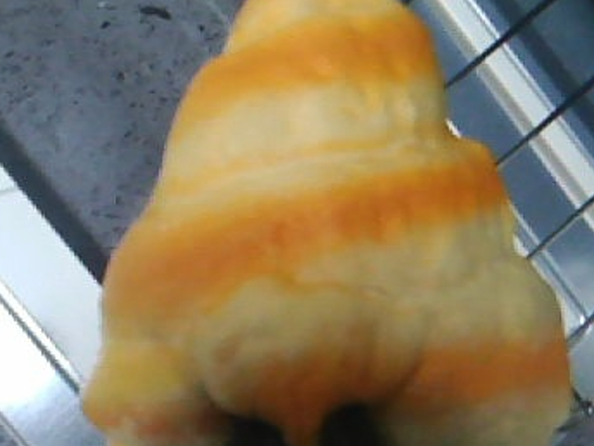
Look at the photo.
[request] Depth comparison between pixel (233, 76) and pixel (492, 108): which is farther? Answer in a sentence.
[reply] Pixel (492, 108) is the more distant one.
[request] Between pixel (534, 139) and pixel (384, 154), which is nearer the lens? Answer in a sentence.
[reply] That's pixel (384, 154).
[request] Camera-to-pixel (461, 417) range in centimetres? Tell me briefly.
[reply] 12.4 centimetres.
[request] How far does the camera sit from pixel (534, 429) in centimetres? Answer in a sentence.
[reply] The depth is 13.0 centimetres.
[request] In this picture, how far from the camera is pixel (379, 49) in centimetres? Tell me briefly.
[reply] Around 13.6 centimetres.
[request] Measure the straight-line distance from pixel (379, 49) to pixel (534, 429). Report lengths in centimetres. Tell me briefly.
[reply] 6.4 centimetres
